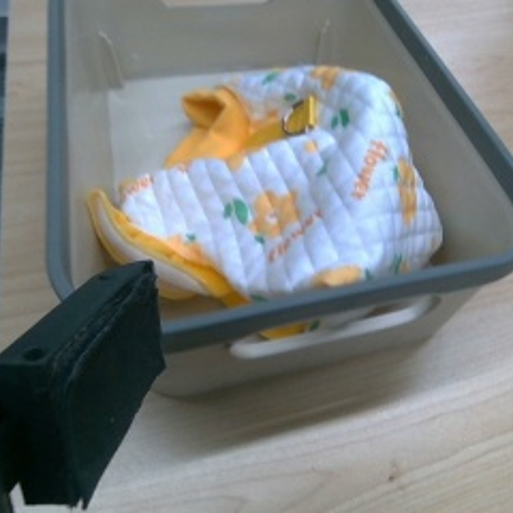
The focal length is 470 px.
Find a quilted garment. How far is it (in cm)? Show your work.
Pixel: (289, 216)
Endpoints: (95, 218), (409, 156)
Size in the image = √((409 - 95)² + (218 - 156)²) = 320 px
Actual size ≈ 14.1 cm
Depth = focal length · actual size / size in the image = 470 · 14.1 / 320 = 20.7 cm
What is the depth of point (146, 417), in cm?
21.5
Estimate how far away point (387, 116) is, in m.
0.21
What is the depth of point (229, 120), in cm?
27.5
